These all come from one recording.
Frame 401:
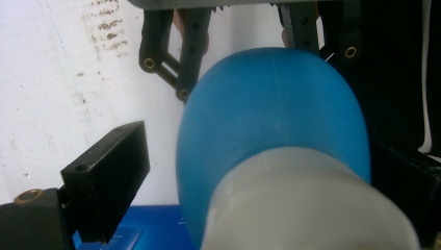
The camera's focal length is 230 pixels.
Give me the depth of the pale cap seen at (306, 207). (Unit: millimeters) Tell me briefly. Approximately 46 mm.
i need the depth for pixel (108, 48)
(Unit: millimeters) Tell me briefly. Roughly 252 mm.
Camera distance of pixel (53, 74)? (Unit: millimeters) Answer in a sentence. Pixel (53, 74) sits about 266 mm away.
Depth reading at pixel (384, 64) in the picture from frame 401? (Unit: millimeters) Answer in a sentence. It's about 314 mm away.
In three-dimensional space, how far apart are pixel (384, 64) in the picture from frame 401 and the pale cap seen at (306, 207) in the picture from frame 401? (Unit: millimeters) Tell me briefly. Approximately 356 mm.
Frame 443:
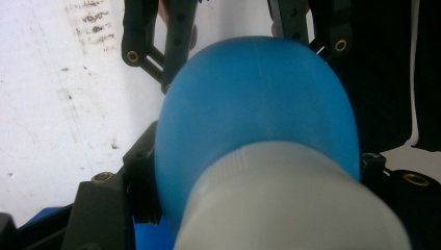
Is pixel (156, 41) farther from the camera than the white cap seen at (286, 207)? Yes.
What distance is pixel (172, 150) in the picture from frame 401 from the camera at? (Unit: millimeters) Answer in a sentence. The depth is 285 mm.
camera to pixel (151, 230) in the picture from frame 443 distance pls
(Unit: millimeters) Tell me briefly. Roughly 254 mm from the viewpoint.
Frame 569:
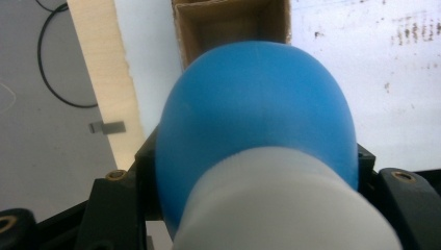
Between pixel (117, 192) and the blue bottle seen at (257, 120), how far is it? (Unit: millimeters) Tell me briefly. Looks like 51 mm.
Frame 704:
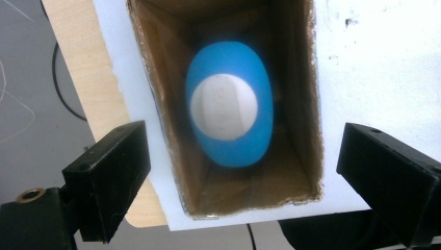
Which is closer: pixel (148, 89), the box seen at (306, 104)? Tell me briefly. The box seen at (306, 104), it seems.
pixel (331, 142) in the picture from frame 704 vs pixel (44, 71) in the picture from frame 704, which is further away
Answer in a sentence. My answer is pixel (44, 71) in the picture from frame 704.
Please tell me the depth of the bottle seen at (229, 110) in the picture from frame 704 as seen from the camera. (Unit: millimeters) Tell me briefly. Looks like 104 mm.
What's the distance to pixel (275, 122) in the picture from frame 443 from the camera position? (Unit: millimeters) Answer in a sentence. The camera is 73 mm from pixel (275, 122) in the picture from frame 443.
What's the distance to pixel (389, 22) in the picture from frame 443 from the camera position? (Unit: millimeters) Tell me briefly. Approximately 298 mm.
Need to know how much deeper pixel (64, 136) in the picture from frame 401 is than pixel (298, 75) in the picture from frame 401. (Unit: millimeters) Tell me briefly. Just about 219 mm.
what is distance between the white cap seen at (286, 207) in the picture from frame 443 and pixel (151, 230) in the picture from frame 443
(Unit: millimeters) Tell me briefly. Roughly 246 mm.
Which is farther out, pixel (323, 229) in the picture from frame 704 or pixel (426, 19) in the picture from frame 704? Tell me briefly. Pixel (323, 229) in the picture from frame 704, by depth.
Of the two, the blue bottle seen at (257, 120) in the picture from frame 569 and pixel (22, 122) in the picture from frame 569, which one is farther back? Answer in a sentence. Pixel (22, 122) in the picture from frame 569, it's more distant.
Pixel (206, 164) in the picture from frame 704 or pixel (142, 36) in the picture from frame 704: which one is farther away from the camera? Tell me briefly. Pixel (206, 164) in the picture from frame 704, by depth.
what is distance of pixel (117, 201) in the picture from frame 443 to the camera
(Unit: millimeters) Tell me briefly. About 72 mm.
